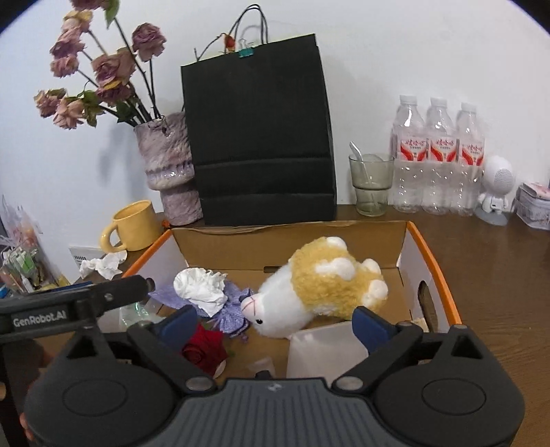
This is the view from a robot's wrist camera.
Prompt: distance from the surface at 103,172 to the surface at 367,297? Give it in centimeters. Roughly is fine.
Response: around 84cm

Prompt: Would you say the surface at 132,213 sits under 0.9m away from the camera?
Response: yes

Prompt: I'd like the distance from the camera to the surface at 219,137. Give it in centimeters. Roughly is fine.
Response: around 41cm

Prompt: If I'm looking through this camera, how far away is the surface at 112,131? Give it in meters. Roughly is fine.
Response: around 0.58m

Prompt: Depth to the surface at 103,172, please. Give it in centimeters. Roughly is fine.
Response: around 67cm

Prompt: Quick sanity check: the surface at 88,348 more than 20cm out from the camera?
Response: no

